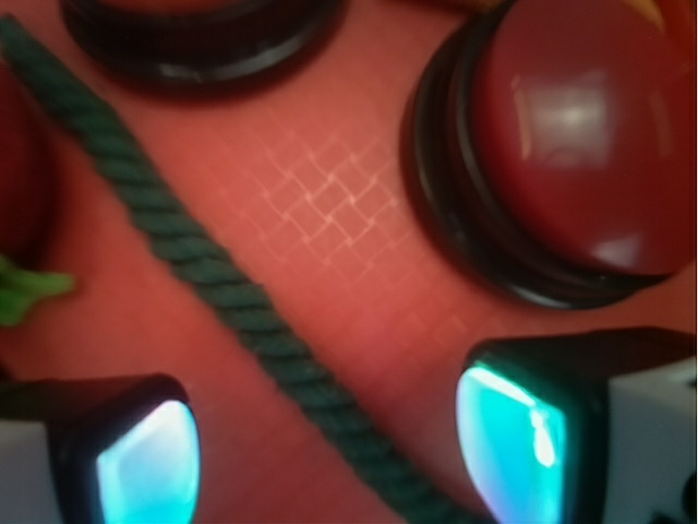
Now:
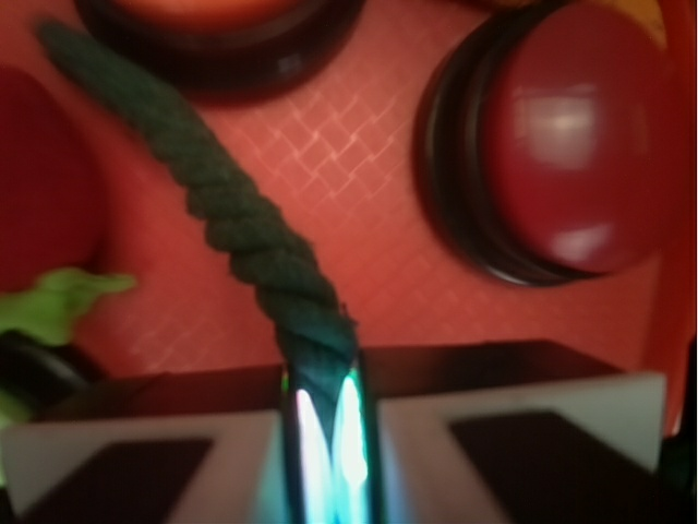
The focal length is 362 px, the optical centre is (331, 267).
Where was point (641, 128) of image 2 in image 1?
[666, 124]
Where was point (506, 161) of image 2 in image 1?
[508, 158]
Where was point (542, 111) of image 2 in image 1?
[547, 101]
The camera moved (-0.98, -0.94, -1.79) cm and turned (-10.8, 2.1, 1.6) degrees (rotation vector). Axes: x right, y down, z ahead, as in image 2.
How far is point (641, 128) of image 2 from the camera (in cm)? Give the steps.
Same point in image 1: (666, 124)
Lens distortion: too large to triangulate
Depth by eye ≈ 7.9 cm
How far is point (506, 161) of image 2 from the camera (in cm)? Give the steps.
Same point in image 1: (508, 158)
Lens distortion: small
Without the rotation = (508, 158) rotated by (10.8, -2.1, -1.6) degrees = (501, 76)
Shift in y = 76 − 161 = -85 px
Pixels from centre = 76 − 267 = -191 px
Depth = (focal length × move down − pixels from centre × move ahead) / shift = (362 × (-0.94) − (-191) × (-1.79)) / (-85) = (-340.28 − 341.89) / (-85) = -682.17 / (-85) = 8.0 cm
